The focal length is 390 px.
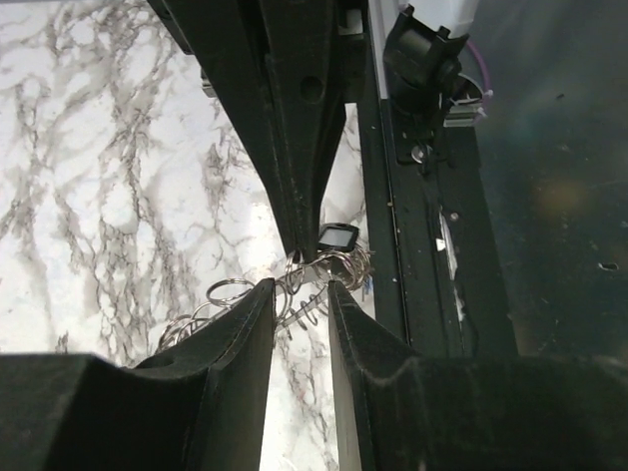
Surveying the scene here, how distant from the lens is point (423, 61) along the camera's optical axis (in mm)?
437

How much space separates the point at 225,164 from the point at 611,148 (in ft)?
1.766

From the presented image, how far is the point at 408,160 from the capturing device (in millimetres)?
537

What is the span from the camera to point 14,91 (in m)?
0.600

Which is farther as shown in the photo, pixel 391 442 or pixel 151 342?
pixel 151 342

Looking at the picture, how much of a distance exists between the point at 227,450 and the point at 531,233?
0.520m

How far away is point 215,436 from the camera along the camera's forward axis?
0.065 metres

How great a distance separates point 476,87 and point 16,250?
0.678 m

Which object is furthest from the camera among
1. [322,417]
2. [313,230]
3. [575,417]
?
[322,417]

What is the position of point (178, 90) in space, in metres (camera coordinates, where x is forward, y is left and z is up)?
(0.592, 0.206, 0.220)

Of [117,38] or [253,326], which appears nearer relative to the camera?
[253,326]

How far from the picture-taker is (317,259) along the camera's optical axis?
187 mm

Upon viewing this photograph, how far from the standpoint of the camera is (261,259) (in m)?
0.499

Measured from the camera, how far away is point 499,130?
1.808 feet

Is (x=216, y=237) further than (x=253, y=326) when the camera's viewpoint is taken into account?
Yes

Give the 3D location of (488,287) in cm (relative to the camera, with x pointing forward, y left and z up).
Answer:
(47.6, -21.5, -6.4)

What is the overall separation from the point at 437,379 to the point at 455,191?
52.5 cm

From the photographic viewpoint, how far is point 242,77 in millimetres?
130

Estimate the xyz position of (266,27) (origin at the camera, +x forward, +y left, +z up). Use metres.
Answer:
(0.116, 0.014, 0.062)

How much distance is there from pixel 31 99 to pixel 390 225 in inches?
22.47

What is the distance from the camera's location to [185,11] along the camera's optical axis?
11.2cm

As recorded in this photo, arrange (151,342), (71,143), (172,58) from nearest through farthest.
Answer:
(151,342)
(71,143)
(172,58)

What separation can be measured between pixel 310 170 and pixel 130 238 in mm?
435
